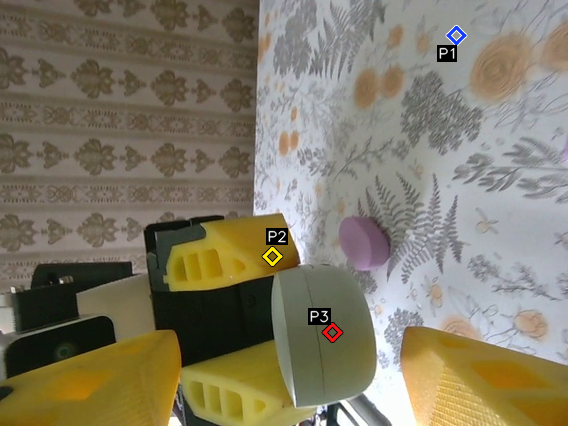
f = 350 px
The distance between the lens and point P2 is 123 mm.
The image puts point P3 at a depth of 89 mm.
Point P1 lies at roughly 252 mm from the camera.
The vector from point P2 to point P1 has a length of 235 mm.
